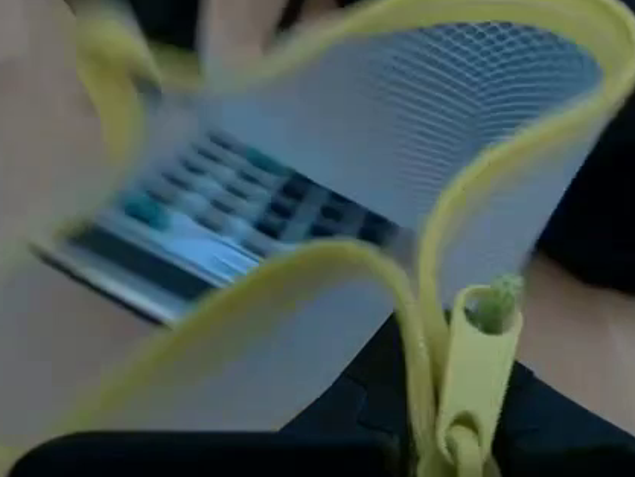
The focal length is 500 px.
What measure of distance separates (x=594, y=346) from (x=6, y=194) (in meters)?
0.374

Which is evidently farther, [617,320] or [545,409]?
[617,320]

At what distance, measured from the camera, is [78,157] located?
0.326 meters

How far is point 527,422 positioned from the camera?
58 mm

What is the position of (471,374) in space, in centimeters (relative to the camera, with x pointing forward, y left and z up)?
(7.0, -2.3, -2.0)

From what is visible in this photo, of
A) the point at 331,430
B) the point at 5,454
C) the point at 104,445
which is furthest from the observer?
the point at 5,454

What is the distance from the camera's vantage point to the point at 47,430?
28.0cm

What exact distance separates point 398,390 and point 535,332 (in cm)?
26.5

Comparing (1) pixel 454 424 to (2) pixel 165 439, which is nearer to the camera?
(2) pixel 165 439

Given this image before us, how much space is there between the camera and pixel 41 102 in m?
0.335

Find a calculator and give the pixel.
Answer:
(210, 214)

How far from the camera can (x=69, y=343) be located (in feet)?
0.965

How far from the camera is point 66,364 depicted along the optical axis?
29.1cm

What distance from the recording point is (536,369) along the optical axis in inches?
11.48

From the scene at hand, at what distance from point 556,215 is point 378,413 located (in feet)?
0.851

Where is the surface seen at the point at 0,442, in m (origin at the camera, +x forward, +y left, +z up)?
(0.279, 0.168, -0.109)

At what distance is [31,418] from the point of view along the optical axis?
0.283m

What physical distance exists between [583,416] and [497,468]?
13 mm
